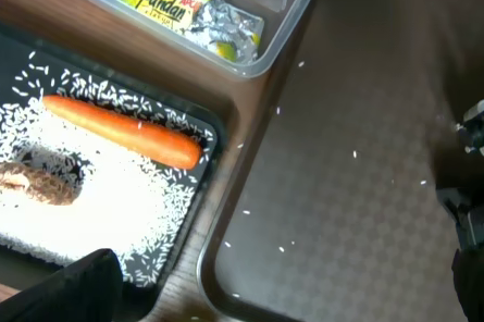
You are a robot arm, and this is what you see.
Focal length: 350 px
Would you mind estimating how wide the carrot at [147, 138] is? In inches, please. Use a full sentence.
Answer:
The breadth of the carrot at [147, 138] is about 0.9 inches.
How far does the carrot at [147, 138] lie from the point of view of this shot? In inches, please. Use a full sentence.
Answer:
The photo places the carrot at [147, 138] at a depth of 11.7 inches.
Length of the carrot at [147, 138]? In inches, please. Use a full sentence.
Answer:
At full length, the carrot at [147, 138] measures close to 5.5 inches.
